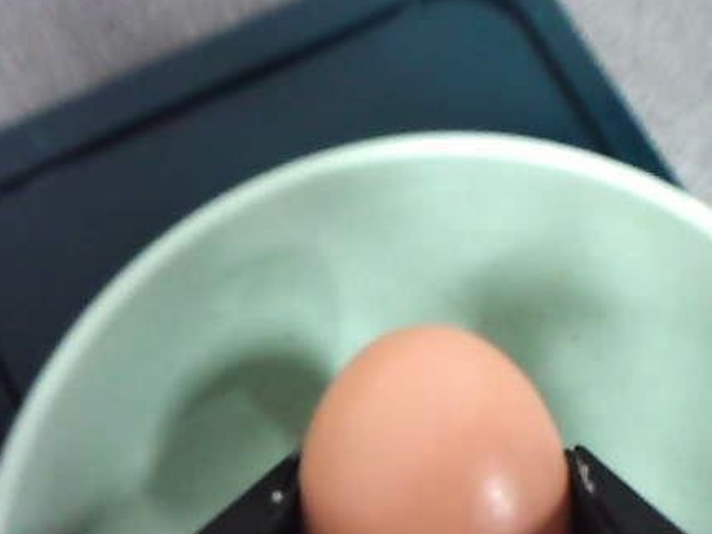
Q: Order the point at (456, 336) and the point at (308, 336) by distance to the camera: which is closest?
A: point at (456, 336)
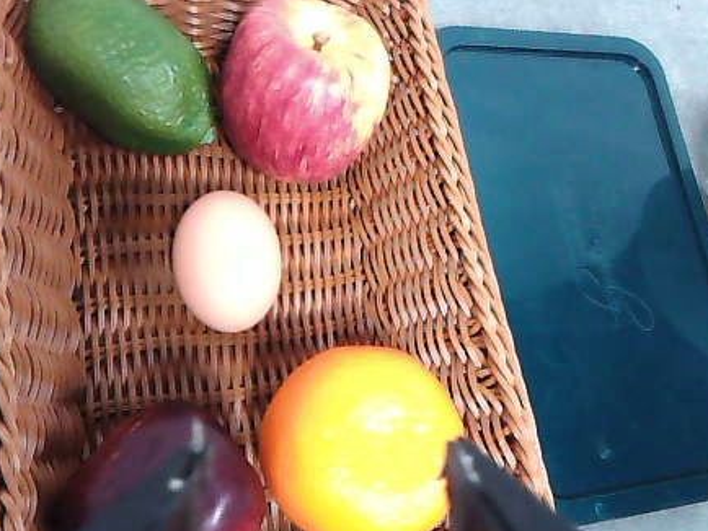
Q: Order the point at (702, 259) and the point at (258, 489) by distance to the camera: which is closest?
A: point at (258, 489)
